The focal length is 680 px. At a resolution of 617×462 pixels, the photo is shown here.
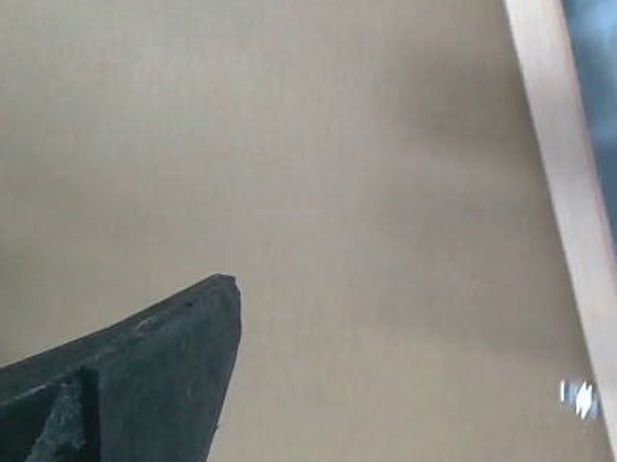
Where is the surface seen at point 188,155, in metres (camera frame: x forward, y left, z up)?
(0.240, 0.039, 0.026)

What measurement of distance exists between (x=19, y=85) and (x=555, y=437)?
223 millimetres

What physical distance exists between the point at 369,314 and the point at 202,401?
11.5 cm

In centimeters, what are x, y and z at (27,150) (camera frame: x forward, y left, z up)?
(25.8, 9.4, 2.8)

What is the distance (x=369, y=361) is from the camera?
0.248 meters

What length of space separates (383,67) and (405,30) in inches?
0.53

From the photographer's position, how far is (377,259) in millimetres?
233

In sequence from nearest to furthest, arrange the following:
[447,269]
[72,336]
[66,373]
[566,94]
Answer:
[66,373]
[566,94]
[447,269]
[72,336]

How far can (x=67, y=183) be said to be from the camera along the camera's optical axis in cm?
25.8

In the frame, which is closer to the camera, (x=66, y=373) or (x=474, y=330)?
(x=66, y=373)

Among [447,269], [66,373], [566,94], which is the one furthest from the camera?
[447,269]

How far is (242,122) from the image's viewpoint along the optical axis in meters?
0.229

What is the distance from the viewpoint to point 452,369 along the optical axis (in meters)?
0.240

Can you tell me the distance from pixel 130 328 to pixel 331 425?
162mm

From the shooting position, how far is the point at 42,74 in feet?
0.798

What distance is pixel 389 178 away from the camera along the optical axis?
0.221m

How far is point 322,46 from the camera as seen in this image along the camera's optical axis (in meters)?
0.211

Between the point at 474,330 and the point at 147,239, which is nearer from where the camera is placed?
the point at 474,330

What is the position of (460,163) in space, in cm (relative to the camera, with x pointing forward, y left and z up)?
(21.2, -4.8, 2.2)

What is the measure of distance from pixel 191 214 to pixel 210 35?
0.063m

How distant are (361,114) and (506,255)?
0.218ft

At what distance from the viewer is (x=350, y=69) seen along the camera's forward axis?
8.32 inches

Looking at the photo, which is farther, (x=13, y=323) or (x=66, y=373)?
(x=13, y=323)
